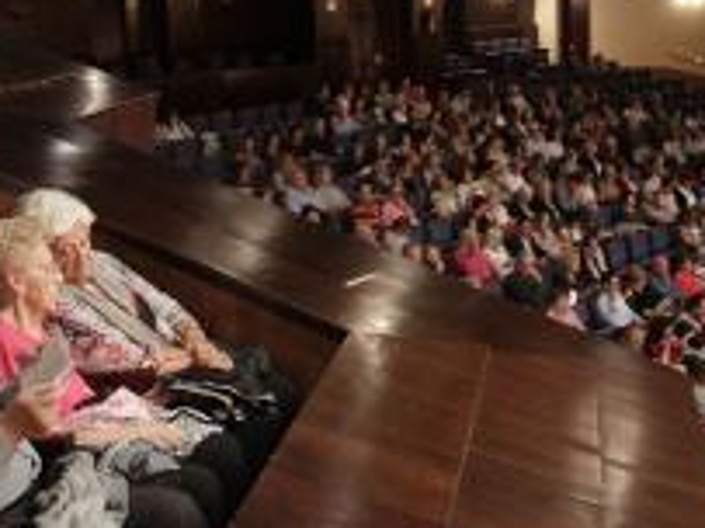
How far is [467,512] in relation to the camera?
1786 mm

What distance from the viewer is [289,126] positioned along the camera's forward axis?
9143 mm

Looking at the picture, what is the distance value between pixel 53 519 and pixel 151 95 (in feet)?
8.94

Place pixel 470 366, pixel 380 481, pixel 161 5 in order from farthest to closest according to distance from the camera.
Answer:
pixel 161 5 > pixel 470 366 > pixel 380 481

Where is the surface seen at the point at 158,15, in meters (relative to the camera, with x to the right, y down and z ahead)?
(-1.81, -2.32, 11.65)

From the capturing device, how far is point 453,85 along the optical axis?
39.8 ft

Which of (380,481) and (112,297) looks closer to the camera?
(380,481)

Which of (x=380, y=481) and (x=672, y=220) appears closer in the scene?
(x=380, y=481)

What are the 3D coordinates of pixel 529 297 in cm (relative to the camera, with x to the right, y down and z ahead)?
(76, 14, 535)

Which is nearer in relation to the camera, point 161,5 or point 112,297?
point 112,297

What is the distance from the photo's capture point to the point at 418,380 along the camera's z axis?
2137 millimetres

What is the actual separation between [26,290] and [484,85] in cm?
973

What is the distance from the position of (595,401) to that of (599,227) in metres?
5.15

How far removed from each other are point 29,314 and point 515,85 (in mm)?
9549

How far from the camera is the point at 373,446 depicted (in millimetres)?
1893

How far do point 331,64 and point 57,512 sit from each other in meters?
10.9

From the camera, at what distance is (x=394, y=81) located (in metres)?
12.6

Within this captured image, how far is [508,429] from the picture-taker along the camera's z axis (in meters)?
2.06

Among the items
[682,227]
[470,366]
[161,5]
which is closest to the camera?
[470,366]

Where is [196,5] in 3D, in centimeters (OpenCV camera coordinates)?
(-149, -248, 1191)

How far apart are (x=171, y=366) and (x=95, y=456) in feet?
1.23

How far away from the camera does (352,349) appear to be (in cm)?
222

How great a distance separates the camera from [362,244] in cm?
289
